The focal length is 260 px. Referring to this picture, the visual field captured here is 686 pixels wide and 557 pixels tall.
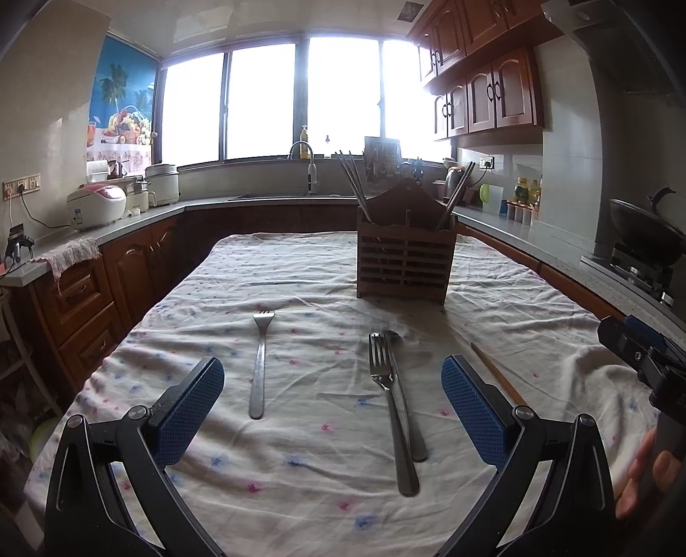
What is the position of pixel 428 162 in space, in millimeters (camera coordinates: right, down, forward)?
(771, -936, 1839)

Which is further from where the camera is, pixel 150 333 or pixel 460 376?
pixel 150 333

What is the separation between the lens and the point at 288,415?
200 mm

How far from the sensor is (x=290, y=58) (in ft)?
5.381

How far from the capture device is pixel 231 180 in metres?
1.876

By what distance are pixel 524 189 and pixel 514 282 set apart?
1046 mm

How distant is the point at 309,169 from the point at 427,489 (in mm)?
1840

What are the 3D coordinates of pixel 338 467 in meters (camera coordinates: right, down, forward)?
(0.006, 0.132, 0.154)

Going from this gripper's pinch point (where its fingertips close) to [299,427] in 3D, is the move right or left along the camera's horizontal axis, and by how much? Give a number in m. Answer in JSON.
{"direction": "left", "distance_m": 0.025}

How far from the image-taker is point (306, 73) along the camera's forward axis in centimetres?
169.7

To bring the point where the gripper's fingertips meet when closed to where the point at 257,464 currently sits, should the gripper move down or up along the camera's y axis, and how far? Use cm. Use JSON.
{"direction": "down", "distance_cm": 9.7}

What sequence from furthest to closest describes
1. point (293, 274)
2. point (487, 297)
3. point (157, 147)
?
point (157, 147)
point (293, 274)
point (487, 297)

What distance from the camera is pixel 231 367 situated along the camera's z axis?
0.829 feet

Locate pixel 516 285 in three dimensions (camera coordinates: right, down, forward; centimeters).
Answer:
(38.5, 1.0, 44.8)

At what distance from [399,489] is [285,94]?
7.860 ft

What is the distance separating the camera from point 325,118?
1860 mm

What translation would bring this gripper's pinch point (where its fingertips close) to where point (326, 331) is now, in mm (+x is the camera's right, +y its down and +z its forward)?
(-4, 27, 189)

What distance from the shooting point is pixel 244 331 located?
1.032 ft

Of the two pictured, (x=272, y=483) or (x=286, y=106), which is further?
(x=286, y=106)

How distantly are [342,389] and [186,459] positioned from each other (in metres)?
0.153

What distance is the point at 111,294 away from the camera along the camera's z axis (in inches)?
31.12

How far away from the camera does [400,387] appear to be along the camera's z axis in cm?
23.0

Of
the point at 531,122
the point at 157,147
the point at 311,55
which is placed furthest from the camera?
the point at 157,147

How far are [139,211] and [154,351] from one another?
1.370 m

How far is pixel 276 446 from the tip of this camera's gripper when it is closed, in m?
0.106

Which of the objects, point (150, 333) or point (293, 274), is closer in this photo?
point (150, 333)

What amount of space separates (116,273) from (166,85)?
2.074 meters
